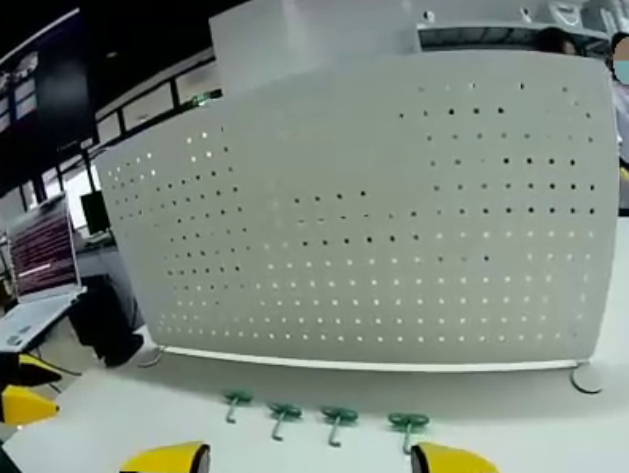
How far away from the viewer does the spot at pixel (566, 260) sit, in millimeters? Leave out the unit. 296
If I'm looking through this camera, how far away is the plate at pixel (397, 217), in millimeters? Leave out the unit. 350
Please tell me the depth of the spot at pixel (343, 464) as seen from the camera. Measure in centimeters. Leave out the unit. 27.3
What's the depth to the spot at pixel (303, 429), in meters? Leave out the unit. 0.330
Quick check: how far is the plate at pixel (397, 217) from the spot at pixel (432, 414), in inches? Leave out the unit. 8.6
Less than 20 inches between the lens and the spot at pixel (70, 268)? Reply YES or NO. NO.
